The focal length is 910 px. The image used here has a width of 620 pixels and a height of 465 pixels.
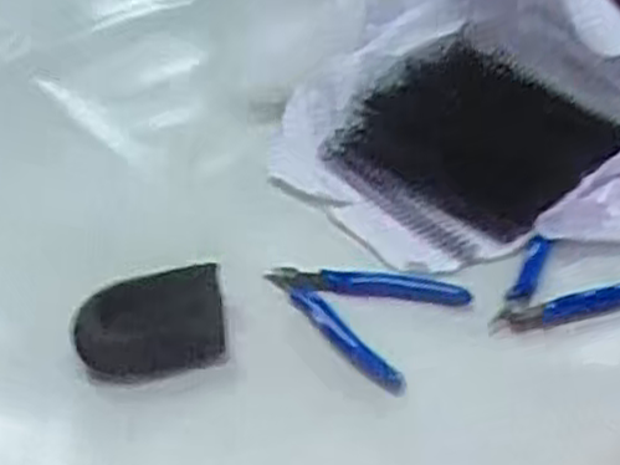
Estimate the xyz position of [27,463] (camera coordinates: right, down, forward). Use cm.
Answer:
(-14.9, 12.2, 47.4)

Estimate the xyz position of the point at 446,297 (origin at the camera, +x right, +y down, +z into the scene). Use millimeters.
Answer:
(83, 40, 554)

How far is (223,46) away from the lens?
85.6cm

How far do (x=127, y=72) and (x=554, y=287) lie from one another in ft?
1.50

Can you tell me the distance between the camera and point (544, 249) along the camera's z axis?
0.57 meters

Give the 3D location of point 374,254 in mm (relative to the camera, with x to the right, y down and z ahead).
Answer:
(43, 15, 607)

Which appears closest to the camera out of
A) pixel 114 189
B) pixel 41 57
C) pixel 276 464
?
pixel 276 464

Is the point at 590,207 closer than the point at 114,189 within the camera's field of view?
Yes

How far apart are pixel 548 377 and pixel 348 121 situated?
0.27 metres

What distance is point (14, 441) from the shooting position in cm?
48.2

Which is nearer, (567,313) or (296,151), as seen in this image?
(567,313)

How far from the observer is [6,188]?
686mm

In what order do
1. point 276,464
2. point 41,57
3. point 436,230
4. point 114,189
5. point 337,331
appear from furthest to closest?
point 41,57 → point 114,189 → point 436,230 → point 337,331 → point 276,464

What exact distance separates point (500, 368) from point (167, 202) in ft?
1.02

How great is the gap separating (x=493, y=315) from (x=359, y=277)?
0.09 m

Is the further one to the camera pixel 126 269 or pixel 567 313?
pixel 126 269

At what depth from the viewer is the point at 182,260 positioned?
71.2 cm

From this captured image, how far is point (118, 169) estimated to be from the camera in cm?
69.9

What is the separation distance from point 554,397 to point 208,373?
0.19 meters

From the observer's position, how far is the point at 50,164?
2.264ft

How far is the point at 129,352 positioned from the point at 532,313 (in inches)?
9.26

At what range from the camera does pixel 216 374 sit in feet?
1.68

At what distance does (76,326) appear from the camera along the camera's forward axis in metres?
0.51
